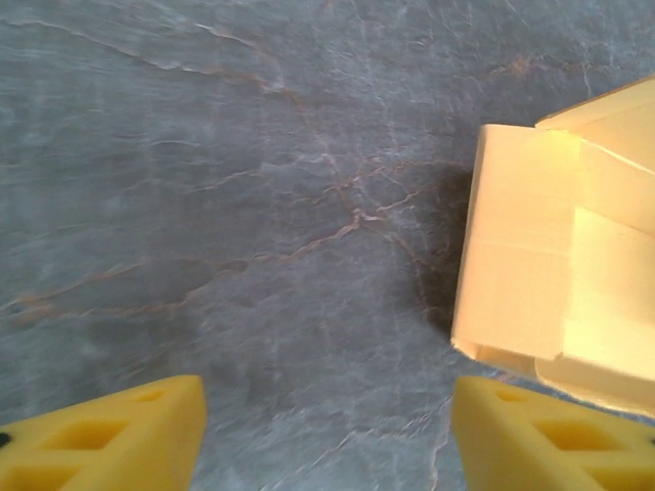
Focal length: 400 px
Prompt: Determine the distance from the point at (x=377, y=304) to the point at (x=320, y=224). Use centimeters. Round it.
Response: 4 cm

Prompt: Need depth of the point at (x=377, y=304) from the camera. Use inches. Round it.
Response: 7 in

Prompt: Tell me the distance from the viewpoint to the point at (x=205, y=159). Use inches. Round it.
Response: 6 in

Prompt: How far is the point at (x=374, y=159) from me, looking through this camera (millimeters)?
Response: 187 mm

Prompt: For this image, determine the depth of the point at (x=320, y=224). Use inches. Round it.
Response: 7 in

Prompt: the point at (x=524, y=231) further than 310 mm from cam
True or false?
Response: false

